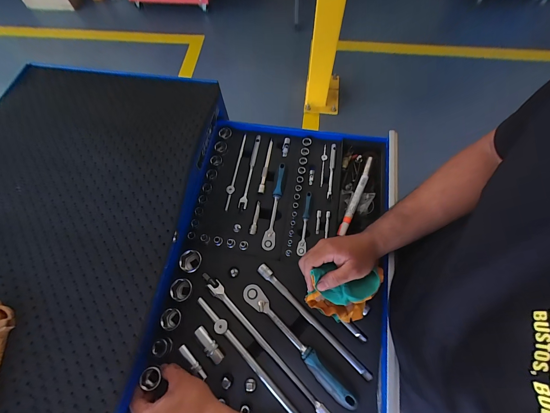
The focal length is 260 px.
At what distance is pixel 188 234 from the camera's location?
503 millimetres

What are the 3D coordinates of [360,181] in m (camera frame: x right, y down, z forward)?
(0.180, -0.052, 0.547)

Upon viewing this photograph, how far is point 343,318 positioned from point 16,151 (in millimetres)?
692

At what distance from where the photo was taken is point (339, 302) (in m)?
0.404

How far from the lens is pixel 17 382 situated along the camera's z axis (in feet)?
1.184

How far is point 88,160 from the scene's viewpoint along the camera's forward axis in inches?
18.93

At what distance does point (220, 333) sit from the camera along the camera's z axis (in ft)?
1.431

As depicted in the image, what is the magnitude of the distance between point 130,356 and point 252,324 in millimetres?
184

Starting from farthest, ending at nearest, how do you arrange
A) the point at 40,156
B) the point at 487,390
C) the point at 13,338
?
the point at 40,156 → the point at 13,338 → the point at 487,390

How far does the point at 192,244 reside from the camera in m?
0.497

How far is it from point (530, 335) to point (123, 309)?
461 mm

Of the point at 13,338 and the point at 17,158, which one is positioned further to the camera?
the point at 17,158

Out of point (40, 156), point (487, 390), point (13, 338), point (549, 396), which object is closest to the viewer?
point (549, 396)

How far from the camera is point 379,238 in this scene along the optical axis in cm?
42.2

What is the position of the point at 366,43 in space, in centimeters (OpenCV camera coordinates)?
(77.6, -137.4, 219.3)

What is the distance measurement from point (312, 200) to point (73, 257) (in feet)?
1.414

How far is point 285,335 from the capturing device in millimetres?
439

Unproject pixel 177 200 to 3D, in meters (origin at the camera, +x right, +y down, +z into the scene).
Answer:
(-0.166, -0.010, 0.446)

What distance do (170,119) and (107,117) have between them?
129 millimetres

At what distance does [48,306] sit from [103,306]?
0.291ft

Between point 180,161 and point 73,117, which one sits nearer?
point 180,161

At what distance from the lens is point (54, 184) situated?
0.473 m
